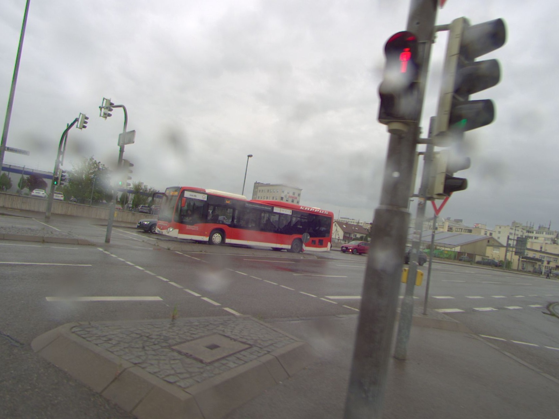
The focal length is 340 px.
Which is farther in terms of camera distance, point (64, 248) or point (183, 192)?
point (183, 192)

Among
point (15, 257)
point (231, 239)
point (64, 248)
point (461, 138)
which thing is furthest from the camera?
point (231, 239)

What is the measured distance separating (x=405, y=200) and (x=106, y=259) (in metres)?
9.06

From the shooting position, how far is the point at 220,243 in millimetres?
19427

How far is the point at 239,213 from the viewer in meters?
23.0

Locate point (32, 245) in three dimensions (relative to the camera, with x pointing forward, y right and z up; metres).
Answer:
(10.01, -7.21, -1.03)

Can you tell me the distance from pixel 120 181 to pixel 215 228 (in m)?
6.40

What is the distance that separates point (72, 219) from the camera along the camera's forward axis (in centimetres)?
2432

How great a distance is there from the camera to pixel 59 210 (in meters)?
25.7

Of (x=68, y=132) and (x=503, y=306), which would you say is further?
(x=68, y=132)

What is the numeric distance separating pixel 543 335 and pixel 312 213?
52.8ft

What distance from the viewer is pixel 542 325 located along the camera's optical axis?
10.2 metres

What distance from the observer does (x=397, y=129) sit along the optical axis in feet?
7.78

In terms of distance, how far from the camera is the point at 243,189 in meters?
35.3

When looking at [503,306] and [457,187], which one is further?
[503,306]

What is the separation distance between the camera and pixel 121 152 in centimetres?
1404

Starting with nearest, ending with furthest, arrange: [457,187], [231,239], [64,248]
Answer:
[457,187], [64,248], [231,239]

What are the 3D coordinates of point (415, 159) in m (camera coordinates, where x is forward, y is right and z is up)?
(2.57, 1.01, 0.36)

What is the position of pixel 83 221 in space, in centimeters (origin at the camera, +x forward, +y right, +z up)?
(2473, -1406, -82)

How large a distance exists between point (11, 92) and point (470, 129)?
46.3ft

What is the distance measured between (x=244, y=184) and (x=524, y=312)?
87.1 ft

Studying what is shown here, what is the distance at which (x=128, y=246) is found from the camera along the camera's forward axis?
1343cm

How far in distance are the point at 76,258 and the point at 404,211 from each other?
915 cm
